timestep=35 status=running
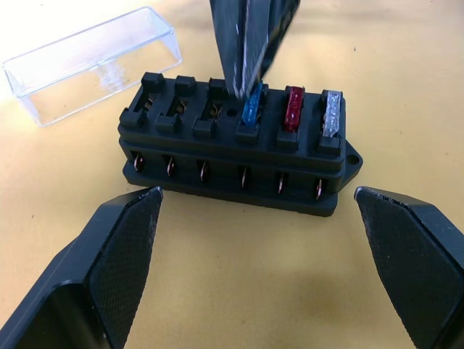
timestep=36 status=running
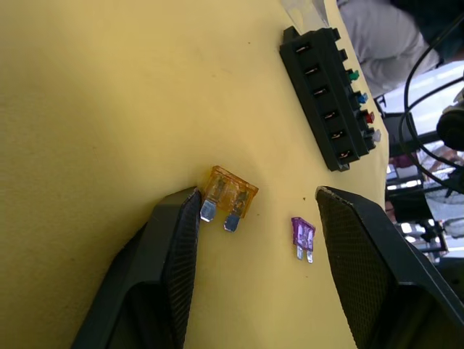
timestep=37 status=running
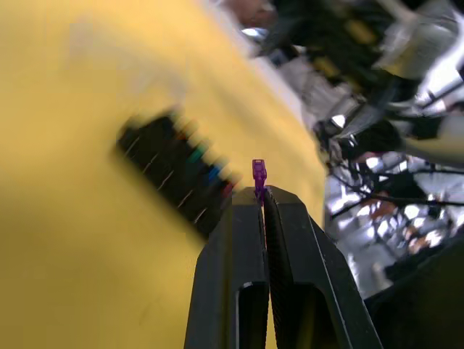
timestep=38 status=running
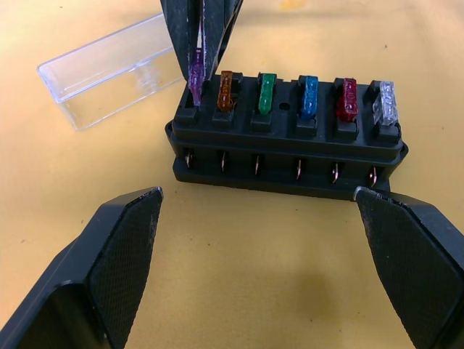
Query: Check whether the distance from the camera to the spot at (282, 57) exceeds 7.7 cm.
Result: Yes
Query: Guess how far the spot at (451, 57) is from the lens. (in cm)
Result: 16.5 cm
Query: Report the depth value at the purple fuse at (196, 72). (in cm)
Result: 10.6 cm
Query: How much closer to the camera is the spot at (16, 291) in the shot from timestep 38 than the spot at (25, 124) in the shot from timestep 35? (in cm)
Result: 4.7 cm
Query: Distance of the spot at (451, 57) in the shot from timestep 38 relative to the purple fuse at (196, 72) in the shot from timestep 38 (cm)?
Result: 15.7 cm
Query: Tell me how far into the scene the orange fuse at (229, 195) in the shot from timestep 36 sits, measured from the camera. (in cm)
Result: 10.2 cm
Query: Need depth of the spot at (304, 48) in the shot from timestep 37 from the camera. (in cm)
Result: 22.1 cm
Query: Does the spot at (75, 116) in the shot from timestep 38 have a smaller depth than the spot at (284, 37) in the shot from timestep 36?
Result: Yes
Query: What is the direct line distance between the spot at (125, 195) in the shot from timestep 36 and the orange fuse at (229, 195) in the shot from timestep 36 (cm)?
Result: 3.7 cm
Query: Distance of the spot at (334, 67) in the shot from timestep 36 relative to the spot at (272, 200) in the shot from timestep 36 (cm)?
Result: 10.6 cm
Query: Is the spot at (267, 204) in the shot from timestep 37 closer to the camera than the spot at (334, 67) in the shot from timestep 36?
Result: Yes
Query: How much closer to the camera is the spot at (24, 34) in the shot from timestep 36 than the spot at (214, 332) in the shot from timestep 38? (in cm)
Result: 3.1 cm
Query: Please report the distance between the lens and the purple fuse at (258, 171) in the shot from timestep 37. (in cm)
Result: 10.5 cm
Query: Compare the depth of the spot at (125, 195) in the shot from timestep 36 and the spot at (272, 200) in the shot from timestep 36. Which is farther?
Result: The spot at (272, 200) in the shot from timestep 36
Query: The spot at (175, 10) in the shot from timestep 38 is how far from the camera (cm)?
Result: 9.9 cm
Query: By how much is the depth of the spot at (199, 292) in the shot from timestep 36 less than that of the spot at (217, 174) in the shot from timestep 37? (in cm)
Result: 10.9 cm
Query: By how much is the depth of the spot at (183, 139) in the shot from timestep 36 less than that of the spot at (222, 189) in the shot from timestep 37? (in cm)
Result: 9.1 cm
